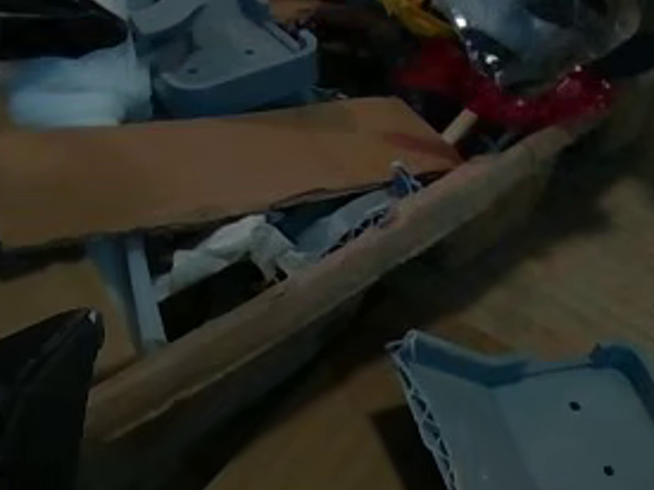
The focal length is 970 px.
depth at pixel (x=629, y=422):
0.251 meters
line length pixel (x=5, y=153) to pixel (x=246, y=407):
0.086 meters
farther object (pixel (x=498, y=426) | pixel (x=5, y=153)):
pixel (x=498, y=426)
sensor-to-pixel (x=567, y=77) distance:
0.260 meters
